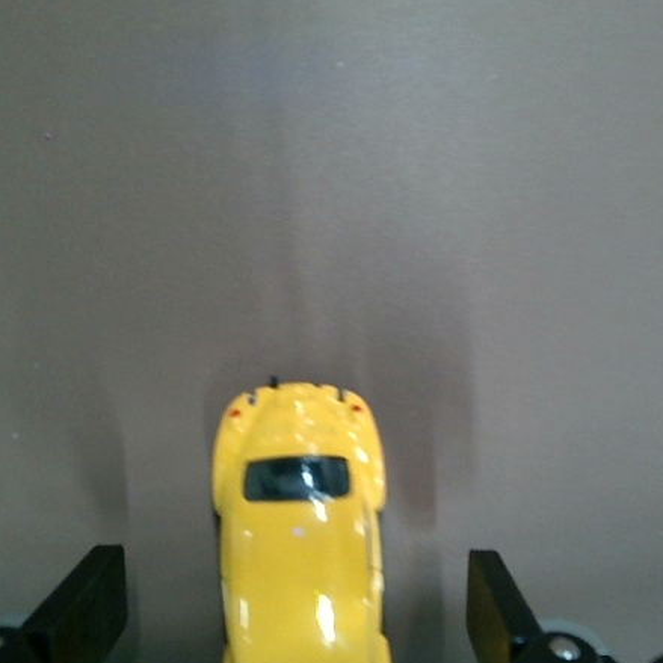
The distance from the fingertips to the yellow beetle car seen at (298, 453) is 42 millimetres.
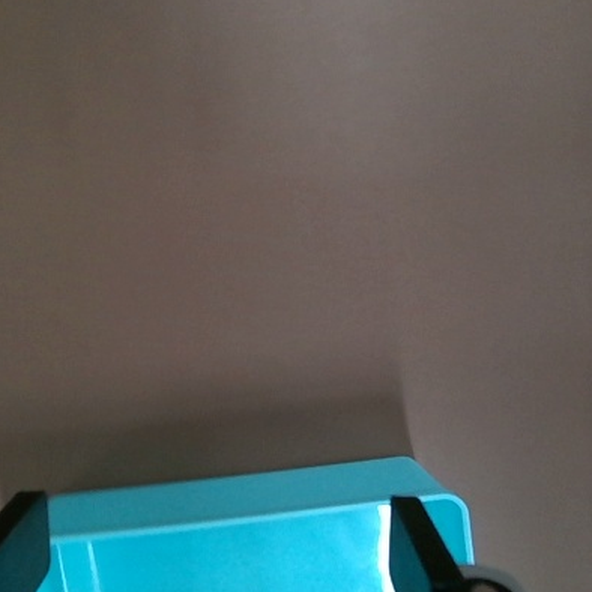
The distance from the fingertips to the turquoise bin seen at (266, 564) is 349 millimetres.
